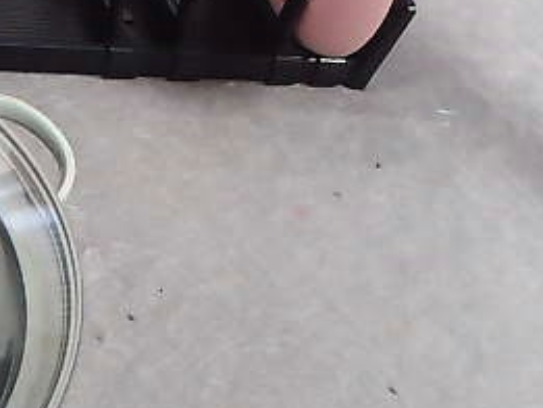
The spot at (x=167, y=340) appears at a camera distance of 53.3 cm.
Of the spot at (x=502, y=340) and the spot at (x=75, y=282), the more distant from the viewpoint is the spot at (x=502, y=340).
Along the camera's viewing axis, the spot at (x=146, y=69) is 65.8 cm out.
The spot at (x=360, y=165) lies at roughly 70.0 cm from the camera.
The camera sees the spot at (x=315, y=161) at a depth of 68.4 cm.
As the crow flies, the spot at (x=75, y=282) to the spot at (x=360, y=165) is 37.1 cm.
